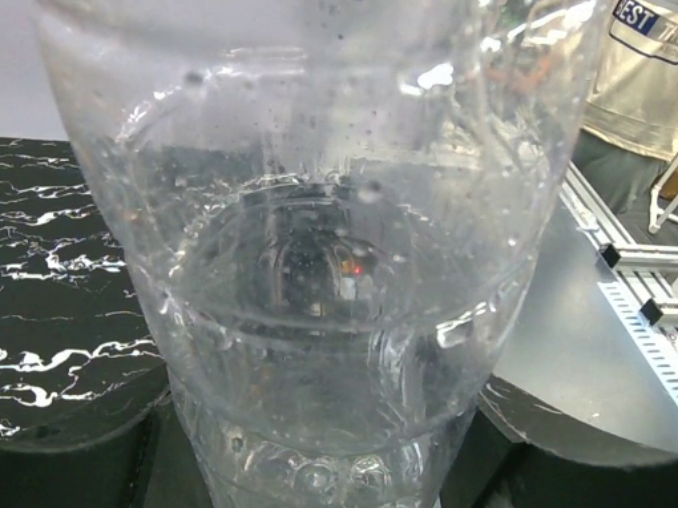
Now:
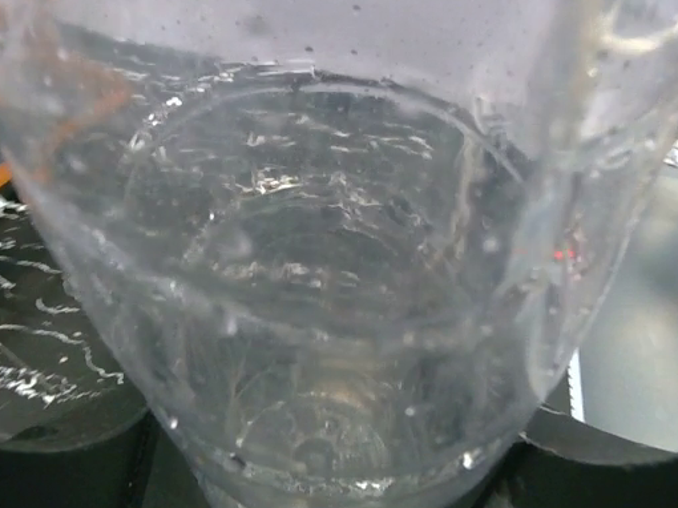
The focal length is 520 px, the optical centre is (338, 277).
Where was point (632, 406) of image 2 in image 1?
hidden
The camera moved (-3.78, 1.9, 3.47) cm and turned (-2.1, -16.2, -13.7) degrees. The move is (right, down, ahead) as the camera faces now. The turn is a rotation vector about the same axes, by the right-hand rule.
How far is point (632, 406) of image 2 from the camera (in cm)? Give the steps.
Same point in image 1: hidden, so can't triangulate
Depth ~ 48.8 cm
